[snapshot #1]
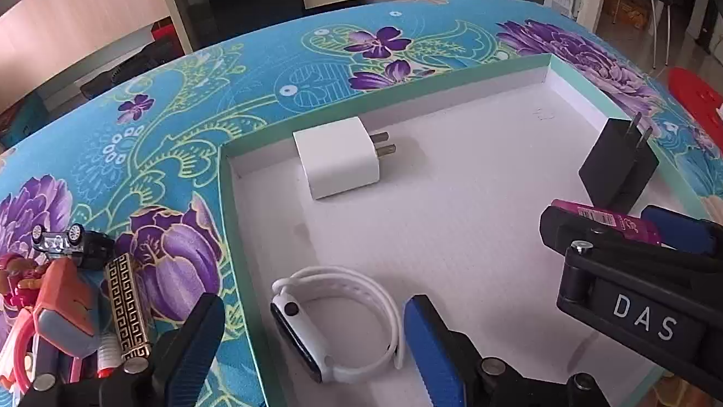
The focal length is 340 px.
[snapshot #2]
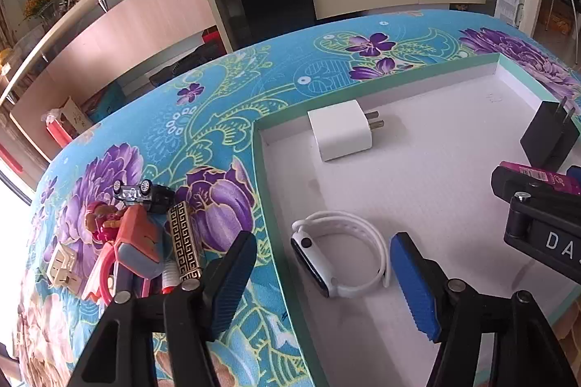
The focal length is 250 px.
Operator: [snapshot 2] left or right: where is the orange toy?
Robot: Left.
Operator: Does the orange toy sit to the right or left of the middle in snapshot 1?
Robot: Left.
